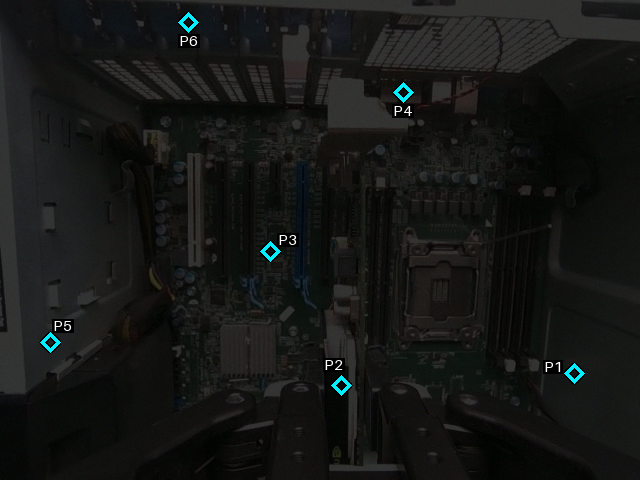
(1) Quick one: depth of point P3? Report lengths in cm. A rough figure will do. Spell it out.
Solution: Thirty-two centimetres.
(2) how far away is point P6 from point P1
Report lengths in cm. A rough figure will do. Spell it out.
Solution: Thirty-five centimetres.
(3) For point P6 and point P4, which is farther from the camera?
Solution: Point P4.
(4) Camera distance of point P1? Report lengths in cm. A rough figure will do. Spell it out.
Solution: Thirty centimetres.
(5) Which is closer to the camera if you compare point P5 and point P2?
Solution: Point P2.
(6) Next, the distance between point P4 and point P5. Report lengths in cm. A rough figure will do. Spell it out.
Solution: Twenty-seven centimetres.
